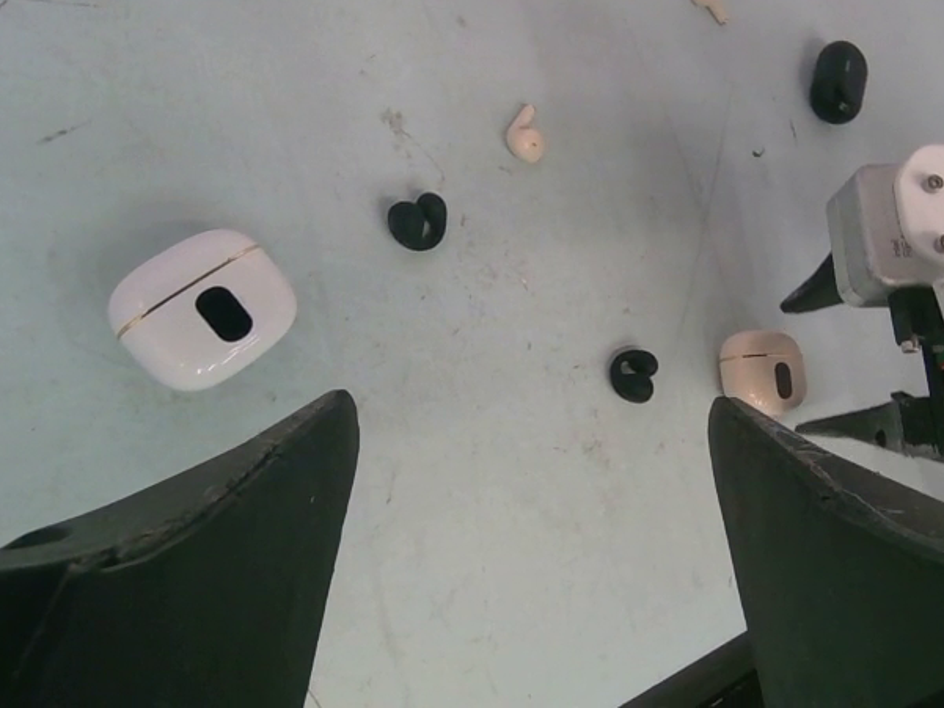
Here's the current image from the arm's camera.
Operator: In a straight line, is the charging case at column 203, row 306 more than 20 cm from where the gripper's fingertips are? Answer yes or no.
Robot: No
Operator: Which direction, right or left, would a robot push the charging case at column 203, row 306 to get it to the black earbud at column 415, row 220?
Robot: right
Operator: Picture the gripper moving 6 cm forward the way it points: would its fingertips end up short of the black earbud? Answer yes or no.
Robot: Yes
